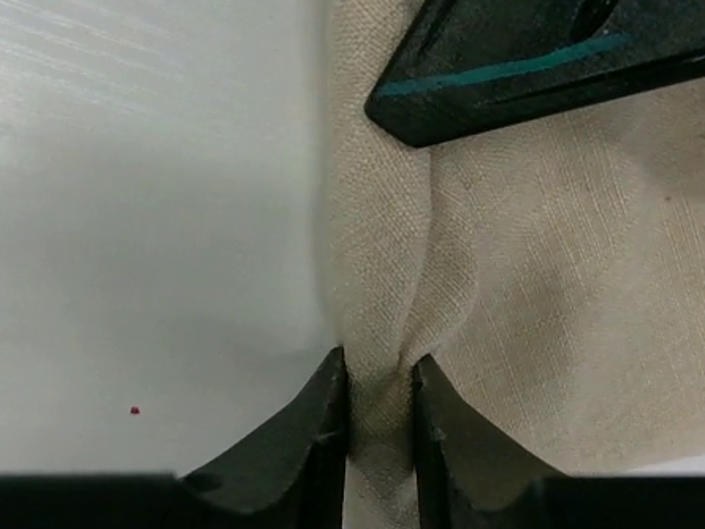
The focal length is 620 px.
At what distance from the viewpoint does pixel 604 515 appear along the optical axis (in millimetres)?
37

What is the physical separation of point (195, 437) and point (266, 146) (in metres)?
0.069

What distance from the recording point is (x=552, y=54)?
3.87 inches

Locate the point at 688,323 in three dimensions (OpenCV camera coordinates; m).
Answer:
(0.111, 0.020, 0.197)

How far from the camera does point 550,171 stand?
158mm

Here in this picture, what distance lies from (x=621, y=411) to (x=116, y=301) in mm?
161

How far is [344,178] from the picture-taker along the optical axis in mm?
126

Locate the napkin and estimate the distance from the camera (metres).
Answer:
[593,243], 0.171 metres

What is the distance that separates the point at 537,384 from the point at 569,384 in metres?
0.012

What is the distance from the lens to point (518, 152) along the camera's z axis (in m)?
0.152

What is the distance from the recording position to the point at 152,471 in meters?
0.145

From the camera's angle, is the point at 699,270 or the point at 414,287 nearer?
the point at 414,287

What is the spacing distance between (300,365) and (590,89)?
8.9 cm

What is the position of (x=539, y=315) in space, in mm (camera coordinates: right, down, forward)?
(53, 14, 172)

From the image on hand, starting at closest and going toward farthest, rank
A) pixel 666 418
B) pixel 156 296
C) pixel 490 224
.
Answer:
1. pixel 156 296
2. pixel 490 224
3. pixel 666 418

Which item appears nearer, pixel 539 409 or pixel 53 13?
pixel 53 13

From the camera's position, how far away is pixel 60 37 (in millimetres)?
106

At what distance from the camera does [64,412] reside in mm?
129
